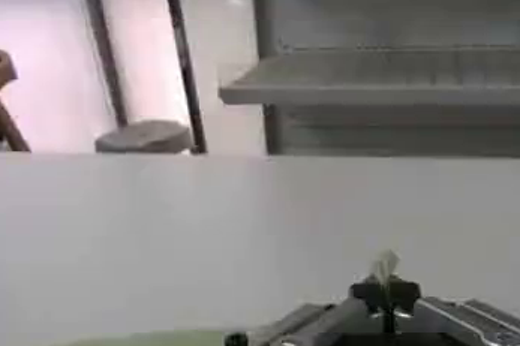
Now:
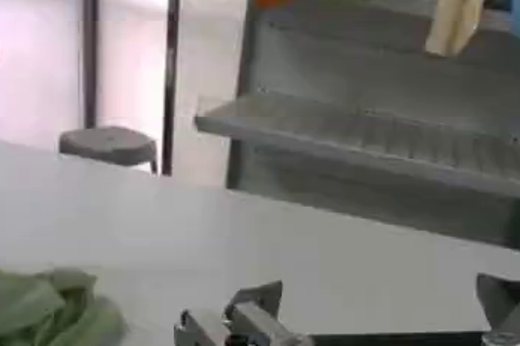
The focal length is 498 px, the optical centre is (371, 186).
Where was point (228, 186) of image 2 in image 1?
[267, 155]
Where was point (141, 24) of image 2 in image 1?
[149, 11]
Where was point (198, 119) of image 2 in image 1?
[222, 91]
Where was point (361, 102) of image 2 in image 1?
[393, 38]
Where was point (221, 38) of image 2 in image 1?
[230, 3]
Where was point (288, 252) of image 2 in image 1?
[351, 215]
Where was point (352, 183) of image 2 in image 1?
[400, 128]
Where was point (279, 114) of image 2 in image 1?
[308, 69]
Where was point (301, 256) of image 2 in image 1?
[368, 217]
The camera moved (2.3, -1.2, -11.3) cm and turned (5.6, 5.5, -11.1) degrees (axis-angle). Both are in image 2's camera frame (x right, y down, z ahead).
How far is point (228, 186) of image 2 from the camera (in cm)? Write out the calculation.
Same point in image 1: (267, 155)
Lens distortion: small
With the camera's turn undone = (267, 155) rotated by (-5.6, -5.5, 11.1) degrees = (220, 179)
Shift in x = 220 − 228 = -8 px, too small to triangulate
Depth ≈ 161.9 cm
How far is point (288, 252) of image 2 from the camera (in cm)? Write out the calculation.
Same point in image 1: (351, 215)
Lens distortion: small
With the camera's turn undone = (351, 215) rotated by (-5.6, -5.5, 11.1) degrees = (292, 255)
Shift in x = 292 − 288 = 4 px, too small to triangulate
Depth ≈ 54.1 cm
